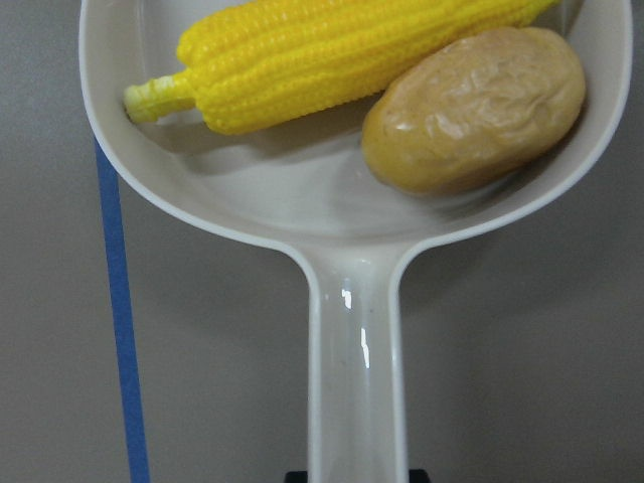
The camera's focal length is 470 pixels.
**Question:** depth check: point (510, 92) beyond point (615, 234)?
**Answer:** no

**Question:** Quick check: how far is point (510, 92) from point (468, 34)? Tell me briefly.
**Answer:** Straight line: 0.034m.

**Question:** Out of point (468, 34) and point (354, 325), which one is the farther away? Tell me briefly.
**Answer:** My answer is point (468, 34).

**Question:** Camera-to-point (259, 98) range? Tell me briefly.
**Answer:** Estimated at 0.192m.

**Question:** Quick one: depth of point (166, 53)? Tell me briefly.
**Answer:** It's 0.229m away.

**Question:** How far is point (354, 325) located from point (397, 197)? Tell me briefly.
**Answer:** Somewhere around 0.080m.

